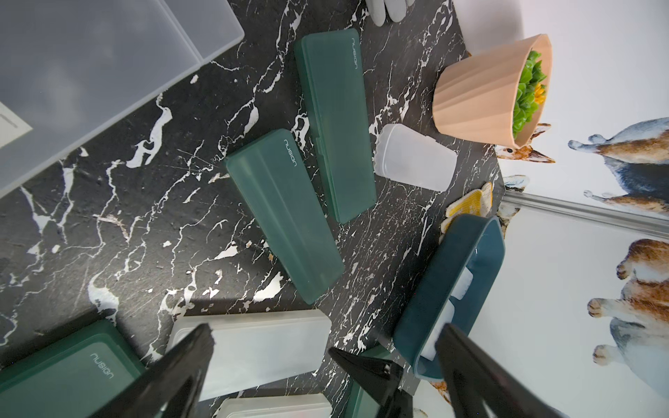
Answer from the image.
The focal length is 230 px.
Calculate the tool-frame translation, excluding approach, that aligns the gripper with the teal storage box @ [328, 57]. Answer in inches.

Go 0.1 inches right and 4.1 inches up.

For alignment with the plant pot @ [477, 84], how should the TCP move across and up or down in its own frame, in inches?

It's 8.3 inches right and 3.2 inches up in the gripper's frame.

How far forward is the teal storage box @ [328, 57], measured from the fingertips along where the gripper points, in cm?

Still 20.6 centimeters.

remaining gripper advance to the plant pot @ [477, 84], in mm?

298 millimeters along the approach axis.

